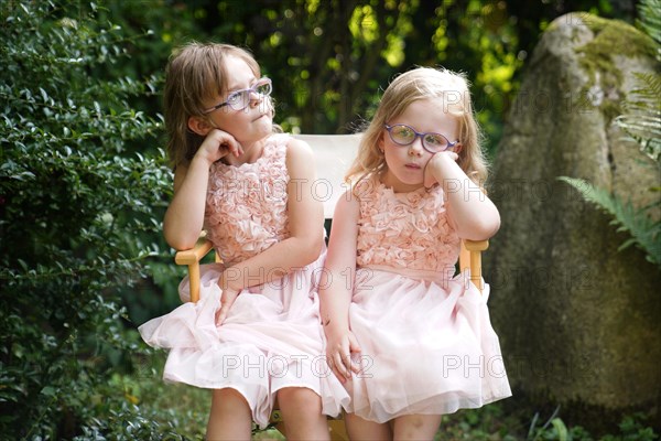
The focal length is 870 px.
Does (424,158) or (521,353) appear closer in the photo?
(424,158)

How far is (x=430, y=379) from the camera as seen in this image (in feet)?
7.48

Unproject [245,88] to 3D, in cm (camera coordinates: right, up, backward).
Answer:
(-25, 39, -260)

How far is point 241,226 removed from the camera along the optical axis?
8.64ft

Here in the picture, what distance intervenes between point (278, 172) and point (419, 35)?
3094 mm

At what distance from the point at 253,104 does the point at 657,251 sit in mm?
1731

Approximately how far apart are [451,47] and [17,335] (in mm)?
3410

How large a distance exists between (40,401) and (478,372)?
64.0 inches

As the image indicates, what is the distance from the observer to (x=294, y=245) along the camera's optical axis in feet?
8.54

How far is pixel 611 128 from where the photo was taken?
3.74 m

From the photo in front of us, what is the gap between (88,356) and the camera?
4.58m

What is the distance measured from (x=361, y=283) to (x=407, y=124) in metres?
0.49

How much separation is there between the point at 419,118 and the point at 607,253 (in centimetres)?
147

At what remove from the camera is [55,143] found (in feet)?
9.66

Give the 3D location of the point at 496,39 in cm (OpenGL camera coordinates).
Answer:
(107, 117, -564)

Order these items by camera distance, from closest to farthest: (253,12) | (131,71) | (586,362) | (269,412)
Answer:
(269,412) → (586,362) → (131,71) → (253,12)

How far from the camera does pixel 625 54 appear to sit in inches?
152

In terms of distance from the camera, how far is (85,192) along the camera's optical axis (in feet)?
9.87

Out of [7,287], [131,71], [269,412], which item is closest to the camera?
[269,412]

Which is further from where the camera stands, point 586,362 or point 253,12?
point 253,12

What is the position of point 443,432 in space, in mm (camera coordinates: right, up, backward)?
(483, -906, -3732)

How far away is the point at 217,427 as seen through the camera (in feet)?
7.68

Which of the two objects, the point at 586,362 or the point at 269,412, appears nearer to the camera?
the point at 269,412
